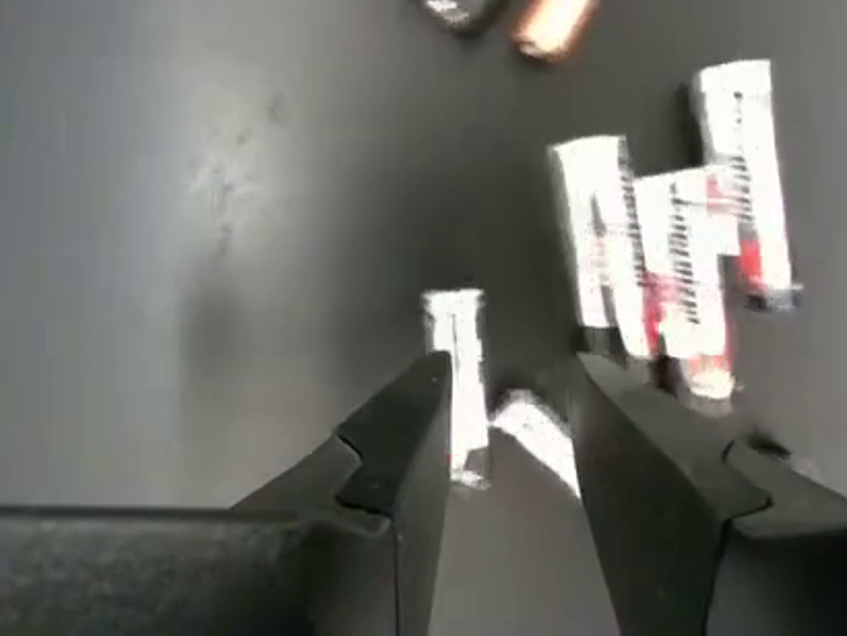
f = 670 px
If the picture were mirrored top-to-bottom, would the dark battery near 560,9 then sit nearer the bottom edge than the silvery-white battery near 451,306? yes
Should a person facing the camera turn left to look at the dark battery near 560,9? yes
